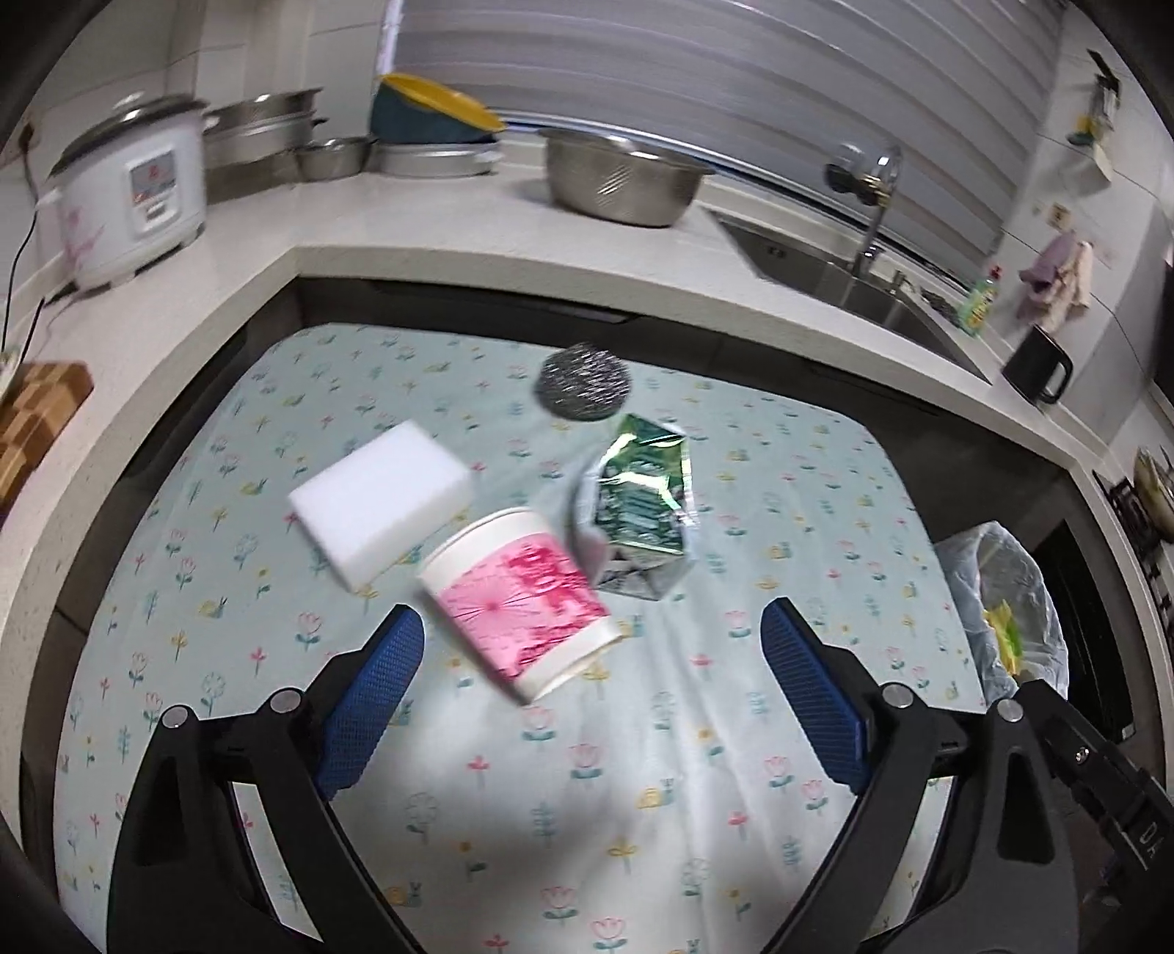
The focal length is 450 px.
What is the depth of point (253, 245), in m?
0.37
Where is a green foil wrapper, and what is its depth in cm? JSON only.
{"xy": [640, 500], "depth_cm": 28.5}
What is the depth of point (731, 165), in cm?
79.7
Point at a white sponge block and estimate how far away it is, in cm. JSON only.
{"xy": [381, 503], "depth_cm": 23.6}
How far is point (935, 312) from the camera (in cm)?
84.0
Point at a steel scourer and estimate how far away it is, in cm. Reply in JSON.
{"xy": [585, 380], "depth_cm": 34.5}
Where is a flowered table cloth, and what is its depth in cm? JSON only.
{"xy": [660, 734], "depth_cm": 20.5}
